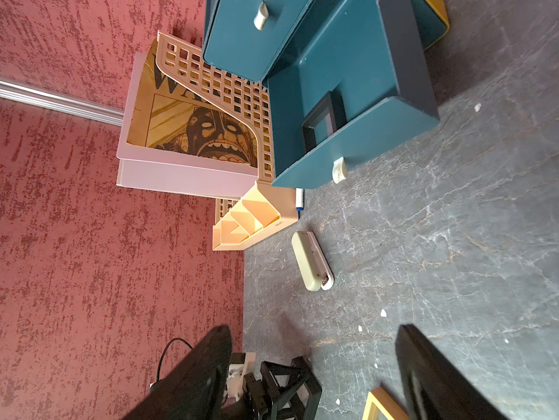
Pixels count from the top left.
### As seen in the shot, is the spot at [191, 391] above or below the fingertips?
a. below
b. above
a.

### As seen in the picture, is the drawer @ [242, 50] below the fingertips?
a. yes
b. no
b.

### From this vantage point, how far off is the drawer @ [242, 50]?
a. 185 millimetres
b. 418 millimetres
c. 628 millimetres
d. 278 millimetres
d.

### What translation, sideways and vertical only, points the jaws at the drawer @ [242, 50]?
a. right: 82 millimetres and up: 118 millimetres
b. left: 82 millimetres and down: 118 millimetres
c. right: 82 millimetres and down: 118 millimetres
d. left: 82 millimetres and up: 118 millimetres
d.

